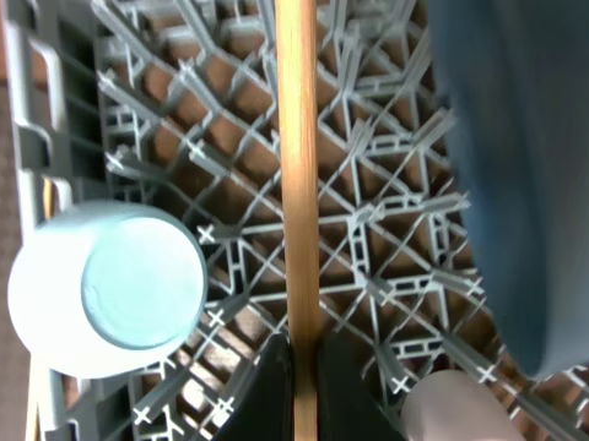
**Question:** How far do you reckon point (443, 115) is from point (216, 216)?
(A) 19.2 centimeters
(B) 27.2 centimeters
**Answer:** A

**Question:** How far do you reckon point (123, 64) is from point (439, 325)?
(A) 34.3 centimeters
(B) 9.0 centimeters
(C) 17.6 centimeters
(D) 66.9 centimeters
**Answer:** A

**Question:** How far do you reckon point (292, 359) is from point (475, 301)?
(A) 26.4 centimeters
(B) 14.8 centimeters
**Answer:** A

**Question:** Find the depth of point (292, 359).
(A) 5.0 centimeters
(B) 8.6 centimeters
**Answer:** B

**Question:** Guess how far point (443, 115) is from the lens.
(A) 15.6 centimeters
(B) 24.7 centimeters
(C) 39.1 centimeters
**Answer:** B

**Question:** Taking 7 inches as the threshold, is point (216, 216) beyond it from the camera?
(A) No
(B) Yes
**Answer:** B

